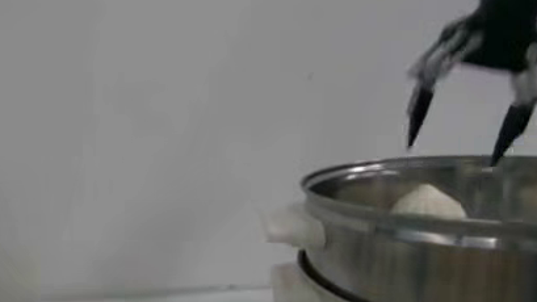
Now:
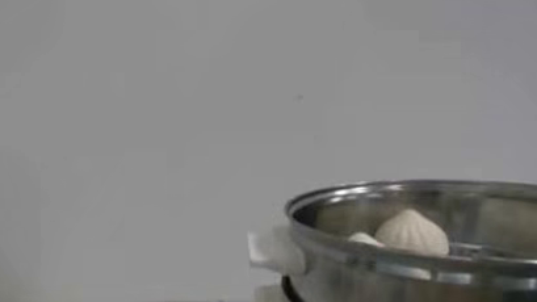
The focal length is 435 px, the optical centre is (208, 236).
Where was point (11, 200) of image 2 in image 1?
[18, 186]
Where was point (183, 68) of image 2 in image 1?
[190, 49]
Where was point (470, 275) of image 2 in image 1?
[496, 238]
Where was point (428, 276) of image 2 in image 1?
[451, 241]
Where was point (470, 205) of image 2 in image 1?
[488, 180]
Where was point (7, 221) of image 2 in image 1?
[14, 208]
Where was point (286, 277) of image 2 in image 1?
[303, 254]
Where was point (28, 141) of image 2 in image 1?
[34, 126]
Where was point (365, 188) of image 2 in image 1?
[381, 165]
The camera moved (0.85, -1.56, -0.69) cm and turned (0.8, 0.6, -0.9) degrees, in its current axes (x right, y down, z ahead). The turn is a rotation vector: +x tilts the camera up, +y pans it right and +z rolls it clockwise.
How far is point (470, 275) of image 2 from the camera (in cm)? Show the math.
In image 1: (496, 238)
Lens distortion: small
Corrected for the turn = (496, 238) rotated by (-0.8, -0.6, 0.9) degrees = (489, 248)
Parallax in y = 248 − 275 = -27 px
Pixels from centre = 248 − 236 = 12 px
Depth = (focal length × move down − pixels from centre × move ahead) / parallax = (435 × (-1.56) − 12 × (-0.69)) / (-27) = (-678.6 − (-8.28)) / (-27) = -670.32 / (-27) = 24.8 cm
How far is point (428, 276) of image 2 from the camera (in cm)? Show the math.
In image 1: (451, 241)
Lens distortion: small
Corrected for the turn = (451, 241) rotated by (-0.8, -0.6, 0.9) degrees = (445, 251)
Parallax in y = 251 − 276 = -25 px
Pixels from centre = 251 − 236 = 15 px
Depth = (focal length × move down − pixels from centre × move ahead) / parallax = (435 × (-1.56) − 15 × (-0.69)) / (-25) = (-678.6 − (-10.35)) / (-25) = -668.25 / (-25) = 26.7 cm
